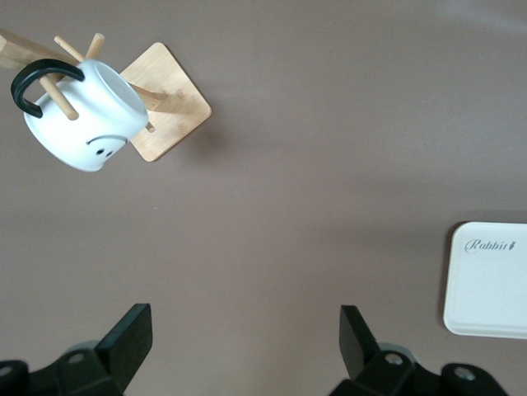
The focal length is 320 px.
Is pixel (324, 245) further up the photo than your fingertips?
yes
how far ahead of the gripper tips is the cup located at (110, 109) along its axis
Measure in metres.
0.154 m
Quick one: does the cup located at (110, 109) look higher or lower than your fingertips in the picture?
higher
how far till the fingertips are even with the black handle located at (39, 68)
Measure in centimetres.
12.8 cm
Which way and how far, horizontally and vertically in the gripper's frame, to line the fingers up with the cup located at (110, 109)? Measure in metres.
left by 0.140 m, up by 0.138 m
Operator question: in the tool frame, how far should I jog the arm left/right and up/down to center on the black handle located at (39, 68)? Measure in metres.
left by 0.189 m, up by 0.168 m
